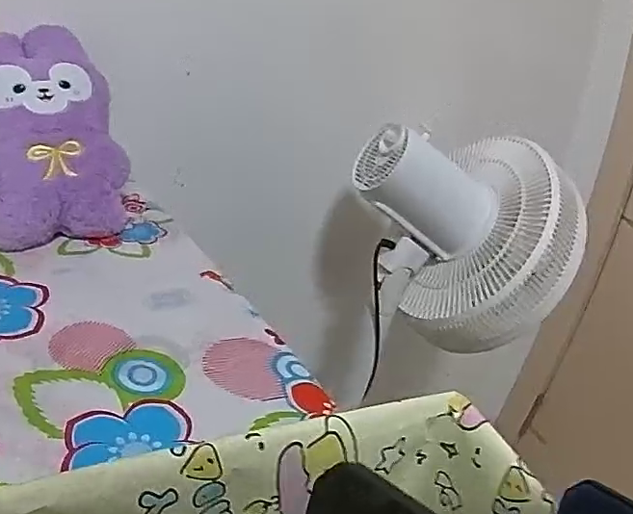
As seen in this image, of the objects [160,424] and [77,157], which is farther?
[77,157]

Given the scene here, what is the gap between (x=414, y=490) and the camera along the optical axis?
8.35 inches

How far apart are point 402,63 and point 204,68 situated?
0.921 feet

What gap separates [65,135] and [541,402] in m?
1.111

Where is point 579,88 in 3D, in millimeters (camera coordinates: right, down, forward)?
(499, -343, 1007)

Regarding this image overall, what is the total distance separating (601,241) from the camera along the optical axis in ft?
3.555

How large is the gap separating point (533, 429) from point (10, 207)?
116.9cm

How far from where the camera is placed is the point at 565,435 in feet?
3.823

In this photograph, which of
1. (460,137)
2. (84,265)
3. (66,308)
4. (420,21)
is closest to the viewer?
(66,308)

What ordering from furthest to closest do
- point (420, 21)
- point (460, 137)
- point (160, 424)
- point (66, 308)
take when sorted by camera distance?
point (460, 137) > point (420, 21) > point (66, 308) > point (160, 424)

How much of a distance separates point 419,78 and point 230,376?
0.600 m

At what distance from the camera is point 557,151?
104.9cm

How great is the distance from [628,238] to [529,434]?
1.647 feet

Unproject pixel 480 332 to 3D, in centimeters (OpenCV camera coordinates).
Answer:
(19.0, 7.5, 66.7)

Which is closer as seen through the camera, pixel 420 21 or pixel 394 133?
pixel 394 133

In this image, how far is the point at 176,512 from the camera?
15.1 centimetres

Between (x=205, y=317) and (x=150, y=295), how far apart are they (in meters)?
0.046

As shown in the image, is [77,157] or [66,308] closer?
[66,308]

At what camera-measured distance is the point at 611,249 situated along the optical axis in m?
1.067

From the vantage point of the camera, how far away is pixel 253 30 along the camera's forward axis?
2.128ft

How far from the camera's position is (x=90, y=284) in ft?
1.349

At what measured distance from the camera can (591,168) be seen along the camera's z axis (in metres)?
1.110

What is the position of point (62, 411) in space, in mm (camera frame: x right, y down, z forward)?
(-135, 80, 287)
